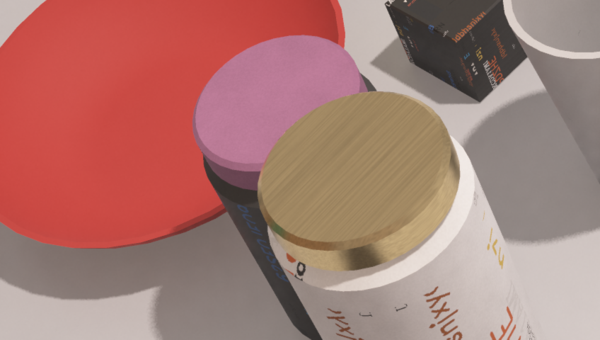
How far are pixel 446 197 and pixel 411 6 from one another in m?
0.220

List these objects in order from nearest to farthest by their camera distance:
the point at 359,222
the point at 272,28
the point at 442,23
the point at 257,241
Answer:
the point at 359,222
the point at 257,241
the point at 442,23
the point at 272,28

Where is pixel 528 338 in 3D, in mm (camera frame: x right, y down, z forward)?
(80, 59, 722)

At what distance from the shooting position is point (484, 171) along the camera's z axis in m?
0.846

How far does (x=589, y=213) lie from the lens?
813mm

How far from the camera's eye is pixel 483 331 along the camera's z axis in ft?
2.278

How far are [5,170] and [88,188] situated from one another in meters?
0.037

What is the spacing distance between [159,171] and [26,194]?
0.194 feet

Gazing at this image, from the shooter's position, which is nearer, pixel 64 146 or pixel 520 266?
pixel 520 266

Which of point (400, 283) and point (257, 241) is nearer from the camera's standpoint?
point (400, 283)

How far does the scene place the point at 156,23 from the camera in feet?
3.133

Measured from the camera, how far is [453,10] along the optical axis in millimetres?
854

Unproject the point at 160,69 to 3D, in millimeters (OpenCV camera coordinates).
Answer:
(-64, -46, 945)

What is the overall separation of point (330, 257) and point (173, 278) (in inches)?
8.67

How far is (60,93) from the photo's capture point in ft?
3.103

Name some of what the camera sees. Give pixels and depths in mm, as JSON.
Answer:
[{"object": "bowl", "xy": [123, 112], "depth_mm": 935}]

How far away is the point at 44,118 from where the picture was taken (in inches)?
36.91

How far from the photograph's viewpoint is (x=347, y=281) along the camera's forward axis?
66.3 cm
